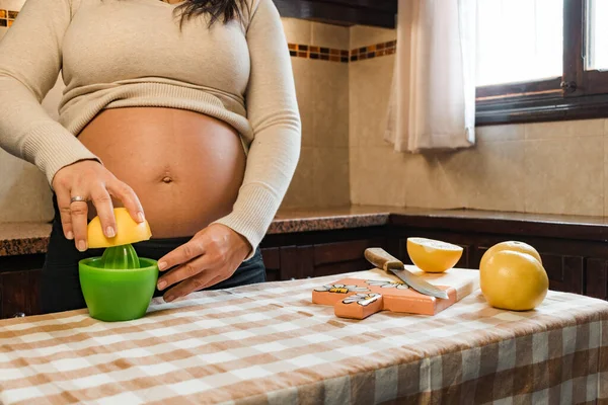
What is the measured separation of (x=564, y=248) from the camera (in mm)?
1699

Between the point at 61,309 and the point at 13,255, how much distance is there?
1.84ft

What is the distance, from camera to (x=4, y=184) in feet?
6.50

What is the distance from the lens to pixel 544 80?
210 cm

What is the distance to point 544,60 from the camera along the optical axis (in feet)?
6.95

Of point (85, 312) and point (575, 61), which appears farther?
point (575, 61)

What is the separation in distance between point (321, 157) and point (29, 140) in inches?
72.3

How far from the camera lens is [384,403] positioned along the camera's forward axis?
2.10ft

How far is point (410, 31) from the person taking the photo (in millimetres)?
2336

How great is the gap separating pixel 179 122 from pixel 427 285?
50 cm

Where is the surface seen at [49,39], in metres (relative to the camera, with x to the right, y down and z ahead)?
(-0.43, -0.27, 1.09)

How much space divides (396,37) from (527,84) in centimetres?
59

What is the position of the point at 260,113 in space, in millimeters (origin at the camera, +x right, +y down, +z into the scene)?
(-78, -161, 1183)

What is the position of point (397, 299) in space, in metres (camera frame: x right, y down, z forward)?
(0.12, 0.13, 0.85)

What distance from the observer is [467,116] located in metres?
2.21

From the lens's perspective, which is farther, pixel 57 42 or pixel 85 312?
pixel 57 42

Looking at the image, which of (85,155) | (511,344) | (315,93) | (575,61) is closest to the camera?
(511,344)

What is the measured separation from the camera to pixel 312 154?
2.70 metres

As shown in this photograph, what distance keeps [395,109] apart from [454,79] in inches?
11.4

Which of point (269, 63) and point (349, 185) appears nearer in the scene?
point (269, 63)

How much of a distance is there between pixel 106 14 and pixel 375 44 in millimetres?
1700

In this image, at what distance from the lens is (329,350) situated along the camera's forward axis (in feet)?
2.24

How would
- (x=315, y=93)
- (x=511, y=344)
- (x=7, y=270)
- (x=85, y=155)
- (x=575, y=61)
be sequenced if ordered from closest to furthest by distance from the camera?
(x=511, y=344) < (x=85, y=155) < (x=7, y=270) < (x=575, y=61) < (x=315, y=93)
